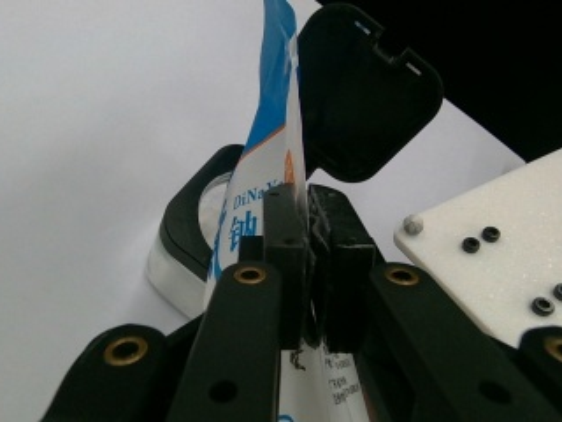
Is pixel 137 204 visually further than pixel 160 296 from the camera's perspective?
Yes

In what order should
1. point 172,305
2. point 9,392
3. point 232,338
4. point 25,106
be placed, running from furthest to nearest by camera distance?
1. point 25,106
2. point 172,305
3. point 9,392
4. point 232,338

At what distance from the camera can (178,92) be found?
315 mm

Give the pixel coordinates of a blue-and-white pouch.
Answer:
(264, 166)

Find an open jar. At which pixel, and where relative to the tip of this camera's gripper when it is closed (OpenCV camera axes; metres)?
[190,218], offset (-0.047, -0.003, 0.063)

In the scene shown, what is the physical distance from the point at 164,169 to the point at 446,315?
0.806 ft

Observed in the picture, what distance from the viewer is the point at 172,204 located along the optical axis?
0.577 feet

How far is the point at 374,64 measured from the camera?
0.177m

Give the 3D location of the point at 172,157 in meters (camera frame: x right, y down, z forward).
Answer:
(-0.082, -0.041, 0.284)

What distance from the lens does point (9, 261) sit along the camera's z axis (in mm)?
207

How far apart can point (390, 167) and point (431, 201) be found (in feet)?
0.171

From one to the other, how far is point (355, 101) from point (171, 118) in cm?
16.8

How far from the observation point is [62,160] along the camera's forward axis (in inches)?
9.69

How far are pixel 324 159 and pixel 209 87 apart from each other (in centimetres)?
16.8

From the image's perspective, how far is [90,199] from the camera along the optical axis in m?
0.243

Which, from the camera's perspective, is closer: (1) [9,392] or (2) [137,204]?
(1) [9,392]

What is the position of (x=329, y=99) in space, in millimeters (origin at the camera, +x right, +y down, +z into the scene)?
(24, -56, 194)

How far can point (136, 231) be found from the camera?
246 mm

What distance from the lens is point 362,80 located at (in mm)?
182
